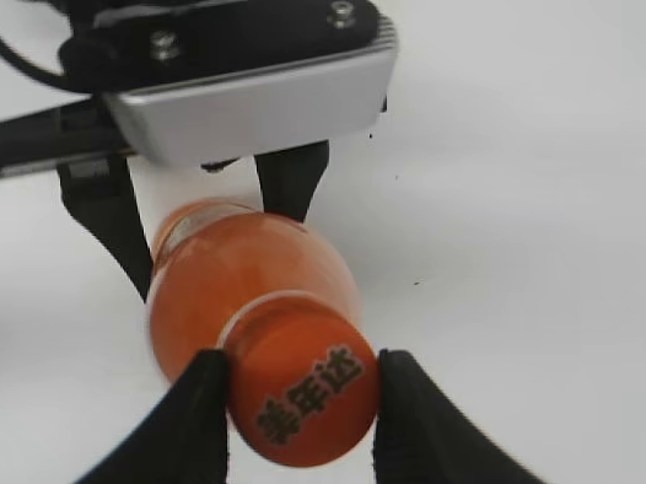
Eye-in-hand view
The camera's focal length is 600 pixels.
How far past the fingertips, in the pointing direction, is the bottle?
[A] 2.8 centimetres
[B] 6.2 centimetres
[C] 13.3 centimetres
[A] 2.8 centimetres
How far is the orange cap from my fingertips?
1.0 centimetres
To get the tool pointing straight at the bottle, which way do I go and by how much?
Left: 1.2 centimetres, then up: 1.2 centimetres
